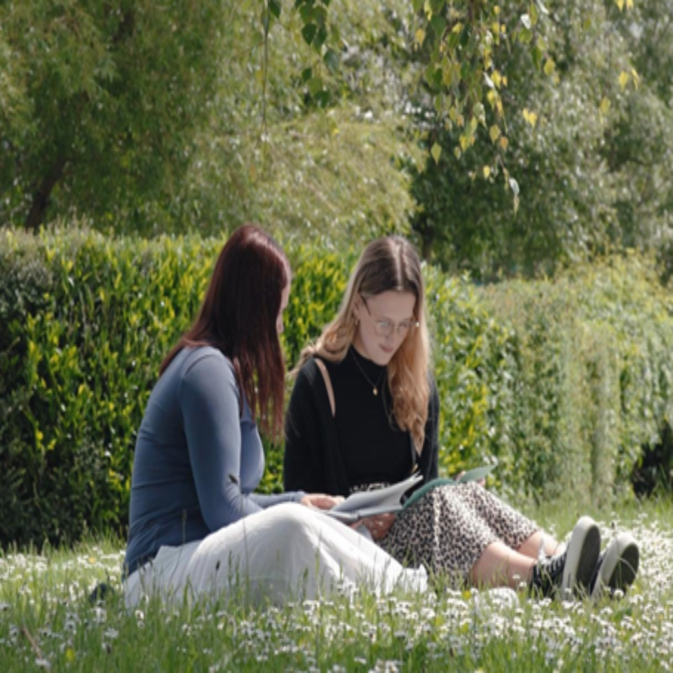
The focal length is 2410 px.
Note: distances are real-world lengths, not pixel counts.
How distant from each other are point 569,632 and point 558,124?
37.9 m

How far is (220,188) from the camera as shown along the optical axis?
27.9m

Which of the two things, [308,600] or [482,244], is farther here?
[482,244]

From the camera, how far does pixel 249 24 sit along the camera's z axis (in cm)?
2666

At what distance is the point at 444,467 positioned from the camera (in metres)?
19.1

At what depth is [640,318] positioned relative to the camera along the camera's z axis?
2753 cm

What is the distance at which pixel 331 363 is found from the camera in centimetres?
1120

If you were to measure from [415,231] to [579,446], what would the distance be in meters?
26.7

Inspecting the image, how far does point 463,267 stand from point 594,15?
41.3ft

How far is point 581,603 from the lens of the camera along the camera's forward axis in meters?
8.87

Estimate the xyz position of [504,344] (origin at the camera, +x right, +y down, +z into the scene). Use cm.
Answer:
(149, 7, 2144)

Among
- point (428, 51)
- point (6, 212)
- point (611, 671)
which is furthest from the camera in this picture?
point (428, 51)

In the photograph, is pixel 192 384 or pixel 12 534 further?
pixel 12 534

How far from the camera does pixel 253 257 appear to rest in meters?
9.03

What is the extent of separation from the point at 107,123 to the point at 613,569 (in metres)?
18.6

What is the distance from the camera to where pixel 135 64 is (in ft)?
88.6

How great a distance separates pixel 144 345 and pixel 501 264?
39.6 metres

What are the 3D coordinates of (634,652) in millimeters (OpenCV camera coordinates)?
(945, 1002, 7655)

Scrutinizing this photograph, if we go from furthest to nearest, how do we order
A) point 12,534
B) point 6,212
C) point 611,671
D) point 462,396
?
1. point 6,212
2. point 462,396
3. point 12,534
4. point 611,671

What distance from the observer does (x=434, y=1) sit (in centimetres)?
895

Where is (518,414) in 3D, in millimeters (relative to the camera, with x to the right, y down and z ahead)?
(1643, 704, 21813)

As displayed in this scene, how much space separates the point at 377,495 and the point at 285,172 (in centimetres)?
2001

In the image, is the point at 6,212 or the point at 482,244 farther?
the point at 482,244
